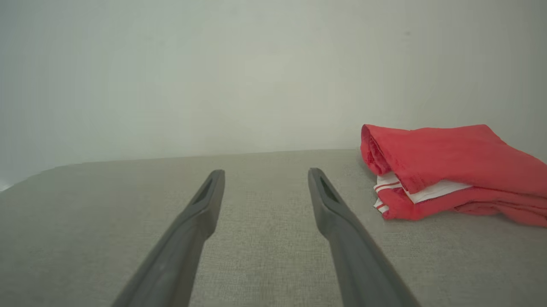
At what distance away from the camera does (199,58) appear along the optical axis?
53.5 cm

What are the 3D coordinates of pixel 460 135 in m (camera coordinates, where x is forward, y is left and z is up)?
(0.278, -0.254, 0.046)

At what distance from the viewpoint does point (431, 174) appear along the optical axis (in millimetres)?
223

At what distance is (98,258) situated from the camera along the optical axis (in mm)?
220

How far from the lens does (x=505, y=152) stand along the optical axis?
9.76 inches

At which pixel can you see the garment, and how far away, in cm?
(449, 171), 22.1 cm

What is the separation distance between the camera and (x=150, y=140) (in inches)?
25.86

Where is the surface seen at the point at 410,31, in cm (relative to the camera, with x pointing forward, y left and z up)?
(45.9, -30.6, 31.2)

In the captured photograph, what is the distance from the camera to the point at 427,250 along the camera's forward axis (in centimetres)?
20.5

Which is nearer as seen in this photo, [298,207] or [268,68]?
[298,207]

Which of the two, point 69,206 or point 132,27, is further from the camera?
point 132,27

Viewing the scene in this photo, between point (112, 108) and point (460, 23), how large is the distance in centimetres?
92.6

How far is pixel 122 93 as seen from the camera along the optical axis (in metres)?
0.598

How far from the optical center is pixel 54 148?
0.712 metres

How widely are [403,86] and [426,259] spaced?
0.463 meters

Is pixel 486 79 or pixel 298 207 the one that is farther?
pixel 486 79

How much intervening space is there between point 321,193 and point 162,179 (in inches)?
13.37

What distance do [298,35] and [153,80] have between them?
405 mm
